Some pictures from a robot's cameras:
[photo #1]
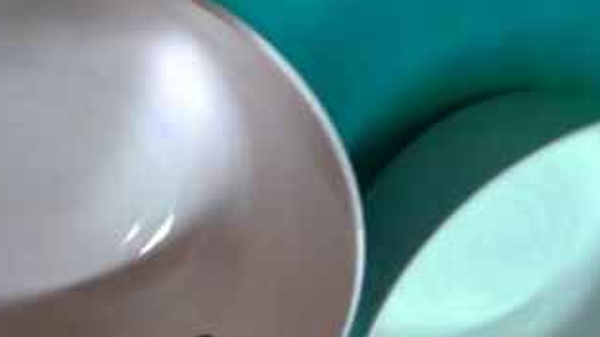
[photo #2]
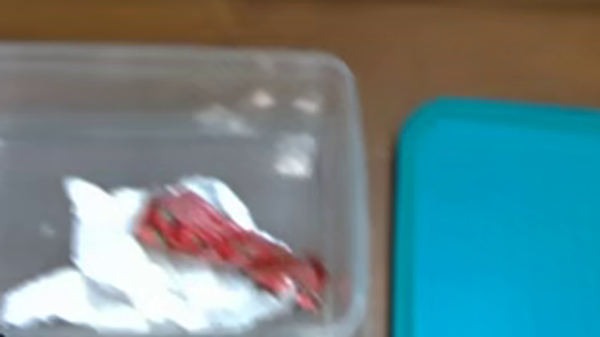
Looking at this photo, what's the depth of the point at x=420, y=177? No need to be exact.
19 in

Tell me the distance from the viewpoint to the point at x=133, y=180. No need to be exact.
19 in

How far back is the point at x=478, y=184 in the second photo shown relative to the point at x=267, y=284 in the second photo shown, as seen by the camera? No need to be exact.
3 in

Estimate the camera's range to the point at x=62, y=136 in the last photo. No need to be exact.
19 in

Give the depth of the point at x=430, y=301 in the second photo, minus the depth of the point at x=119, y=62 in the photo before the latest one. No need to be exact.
13 in

